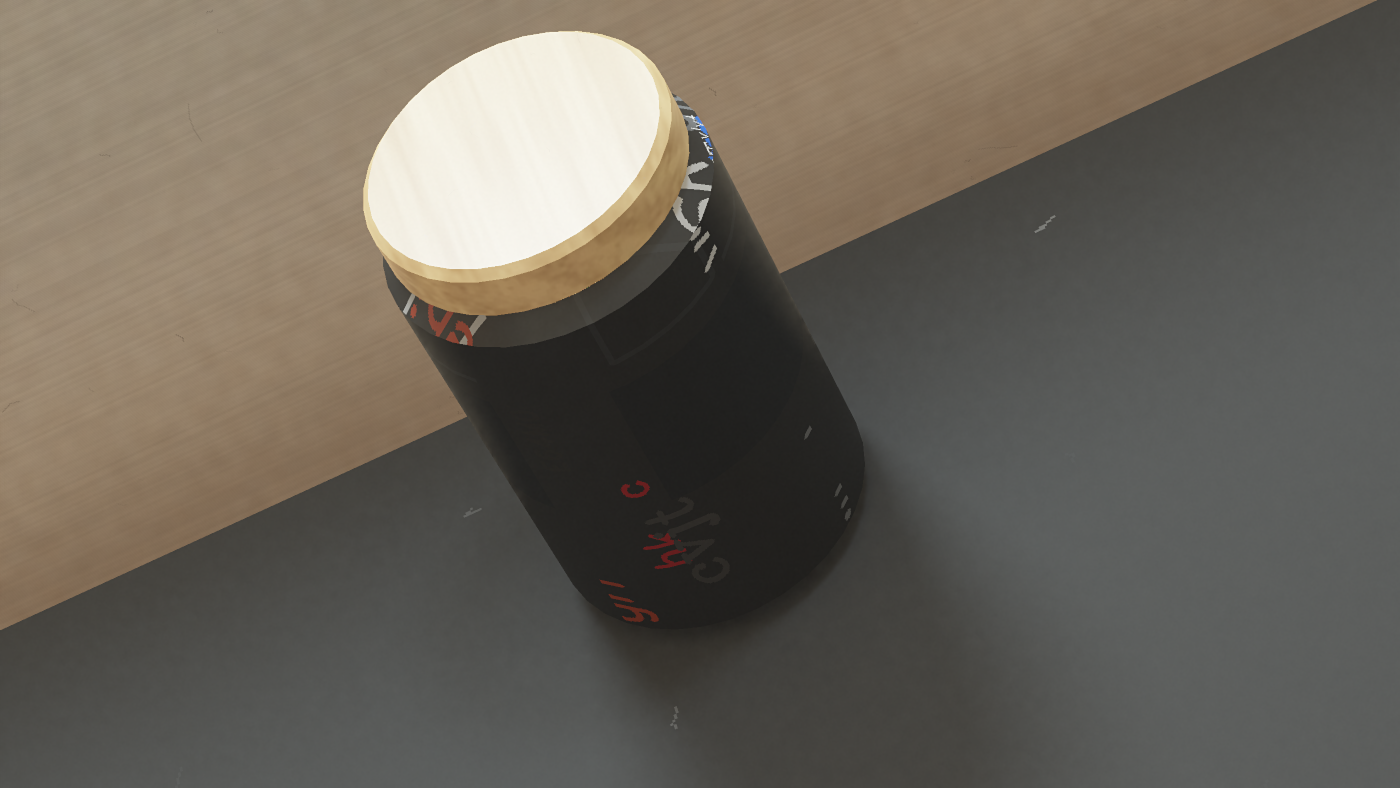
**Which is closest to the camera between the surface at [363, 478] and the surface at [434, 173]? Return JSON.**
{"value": "surface at [434, 173]"}

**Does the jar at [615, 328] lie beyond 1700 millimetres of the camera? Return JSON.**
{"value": false}

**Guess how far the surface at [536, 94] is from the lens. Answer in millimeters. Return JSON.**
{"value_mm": 837}

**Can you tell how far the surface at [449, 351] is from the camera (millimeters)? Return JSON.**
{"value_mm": 833}

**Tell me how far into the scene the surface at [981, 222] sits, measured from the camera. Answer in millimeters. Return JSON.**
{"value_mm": 952}

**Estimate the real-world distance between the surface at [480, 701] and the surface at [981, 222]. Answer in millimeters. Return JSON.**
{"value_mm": 172}

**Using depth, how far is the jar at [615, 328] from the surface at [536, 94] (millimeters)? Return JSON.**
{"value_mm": 57}

